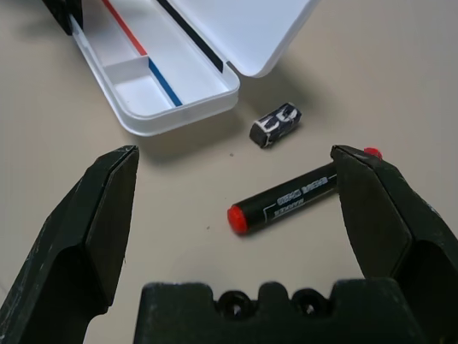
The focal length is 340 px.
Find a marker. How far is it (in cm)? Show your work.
Location: (273, 204)
Endpoints: (278, 186), (289, 212)
Apparent size = √((289 - 278)² + (212 - 186)²) = 28 px
Physical size ≈ 1.8 cm
Depth = focal length · physical size / apparent size = 340 · 1.8 / 28 = 21.9 cm
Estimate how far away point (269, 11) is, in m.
0.23
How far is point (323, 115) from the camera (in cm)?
28.1
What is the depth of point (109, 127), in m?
0.26
